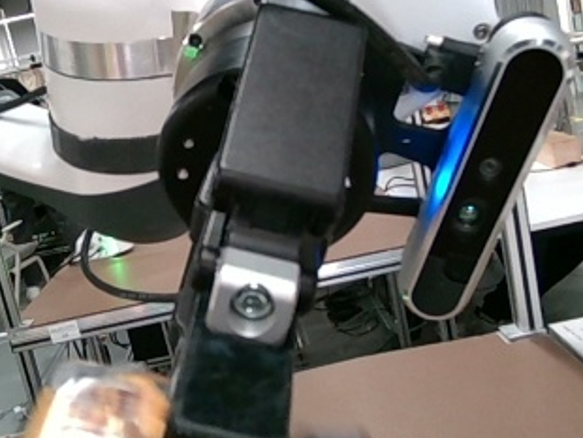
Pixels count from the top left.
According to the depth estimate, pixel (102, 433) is 21 centimeters from the camera.
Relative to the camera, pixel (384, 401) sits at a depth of 117 centimeters.
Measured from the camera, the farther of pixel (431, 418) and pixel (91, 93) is pixel (431, 418).
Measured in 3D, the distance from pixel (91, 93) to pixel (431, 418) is 87 centimeters.
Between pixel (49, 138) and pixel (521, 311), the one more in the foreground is pixel (49, 138).
